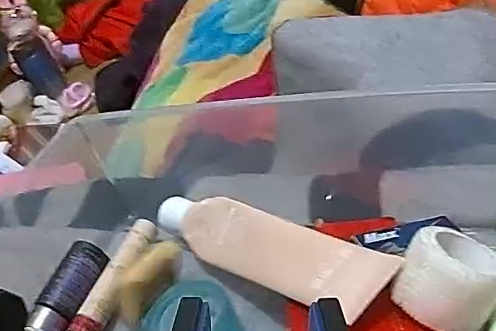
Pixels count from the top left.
[request] distance the white bandage roll at (449, 284) and the beige tube at (306, 265)
[cm]
[reply] 5.6cm
[request] The beige tube at (306, 265) less wide than 1.3cm? Reply YES or NO.
[reply] NO
[request] Which object lies further away from the lens, the white bandage roll at (449, 284) or the beige tube at (306, 265)?
[reply] The beige tube
